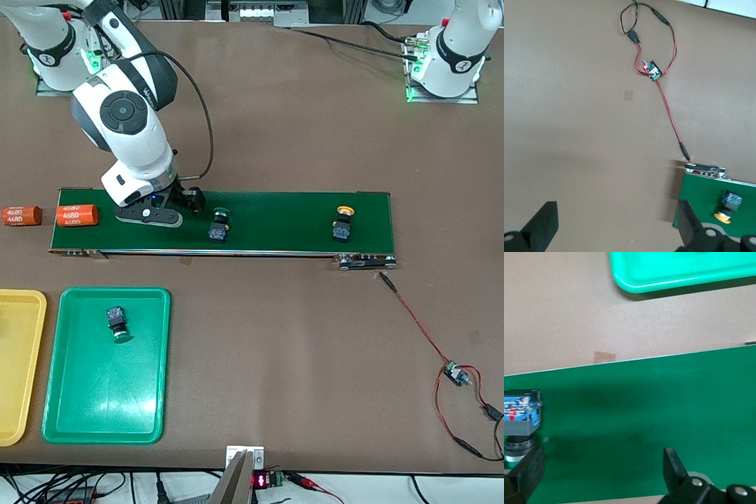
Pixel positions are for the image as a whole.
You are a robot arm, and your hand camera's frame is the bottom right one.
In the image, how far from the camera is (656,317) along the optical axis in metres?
0.269

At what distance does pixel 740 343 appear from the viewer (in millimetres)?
274

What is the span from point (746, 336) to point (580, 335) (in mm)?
220

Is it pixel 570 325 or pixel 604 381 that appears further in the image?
pixel 570 325

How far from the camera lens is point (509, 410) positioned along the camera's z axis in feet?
0.585

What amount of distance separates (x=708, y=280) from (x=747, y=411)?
0.153 m

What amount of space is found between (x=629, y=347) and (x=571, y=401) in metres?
0.111

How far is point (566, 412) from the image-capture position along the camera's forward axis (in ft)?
0.681

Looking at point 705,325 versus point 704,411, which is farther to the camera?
point 705,325

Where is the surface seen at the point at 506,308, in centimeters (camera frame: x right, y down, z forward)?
(-16.7, -9.4, 26.4)

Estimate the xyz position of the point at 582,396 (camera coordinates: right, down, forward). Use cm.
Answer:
(-4.9, 1.9, 20.6)

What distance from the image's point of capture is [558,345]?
0.271 m

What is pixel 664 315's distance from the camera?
0.269 metres

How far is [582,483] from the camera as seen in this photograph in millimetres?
216

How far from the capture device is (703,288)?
0.265 m

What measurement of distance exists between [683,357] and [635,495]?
0.511ft

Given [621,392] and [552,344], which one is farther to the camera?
[552,344]
